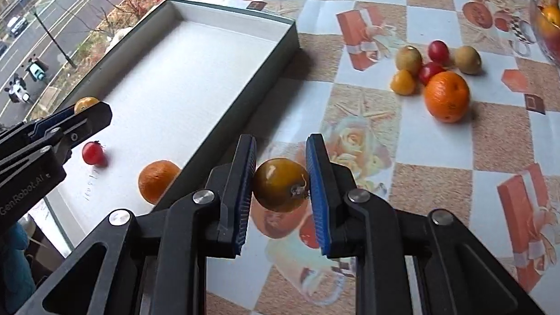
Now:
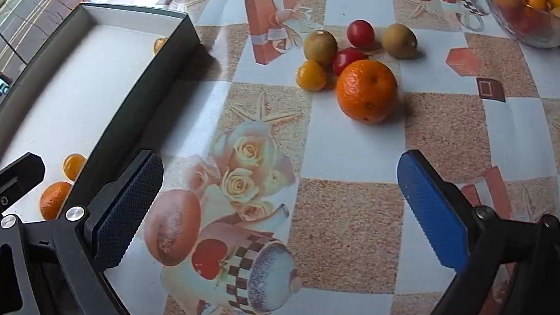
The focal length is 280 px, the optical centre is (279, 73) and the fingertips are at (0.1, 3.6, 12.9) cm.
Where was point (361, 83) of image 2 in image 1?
[447, 88]
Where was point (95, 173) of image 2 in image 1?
[207, 156]
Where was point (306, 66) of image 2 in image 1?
[400, 74]
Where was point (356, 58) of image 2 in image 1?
[438, 71]
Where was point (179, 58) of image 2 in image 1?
[285, 59]
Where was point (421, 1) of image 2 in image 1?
[481, 28]
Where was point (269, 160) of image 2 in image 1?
[370, 148]
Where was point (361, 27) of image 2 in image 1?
[439, 46]
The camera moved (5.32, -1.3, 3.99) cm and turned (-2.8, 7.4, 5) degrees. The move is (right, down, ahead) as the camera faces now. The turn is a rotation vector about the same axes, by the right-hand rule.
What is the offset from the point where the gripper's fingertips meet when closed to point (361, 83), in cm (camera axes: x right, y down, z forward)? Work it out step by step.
Match in image 1: (447, 88)
Lens distortion: too large to triangulate
Depth: about 15.6 cm
Right of the camera = (x - centre x) * depth / focal length = (361 - 279) * 15.6 / 280 = 4.6 cm
Down from the camera = (y - centre y) * depth / focal length = (83 - 73) * 15.6 / 280 = 0.6 cm
Offset = (right, down, depth) - fingertips = (4.6, 0.6, 15.6) - (0.1, 3.6, 12.9) = (4.5, -3.0, 2.7) cm
If I closed now, would that point be between the fingertips? no
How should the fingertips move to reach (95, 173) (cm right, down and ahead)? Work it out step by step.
Match in image 1: (207, 156)
Lens distortion: too large to triangulate
Depth: about 15.6 cm
Right of the camera: about -12.8 cm
Down from the camera: about 7.0 cm
Offset = (right, down, depth) - fingertips = (-12.8, 7.0, 15.6) - (0.1, 3.6, 12.9) = (-12.9, 3.4, 2.7) cm
If I closed now, would that point be between the fingertips? no
